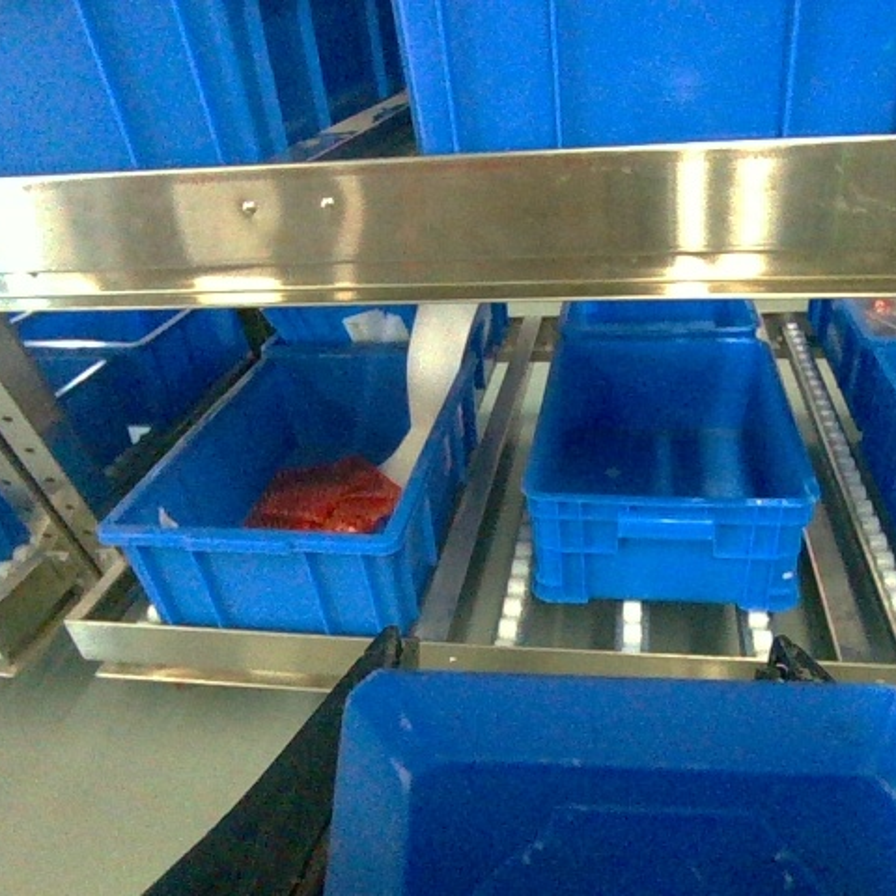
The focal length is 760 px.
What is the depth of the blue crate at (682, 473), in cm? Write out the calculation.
Physical size ≈ 31.7 cm
Endpoints: (527, 471), (813, 475)
Apparent size = √((813 - 527)² + (475 - 471)²) = 286 px
Distance from the camera = focal length × physical size / apparent size = 760 × 31.7 / 286 = 84.2 cm
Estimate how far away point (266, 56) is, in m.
0.522
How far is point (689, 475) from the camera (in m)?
1.139
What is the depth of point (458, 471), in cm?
111.4
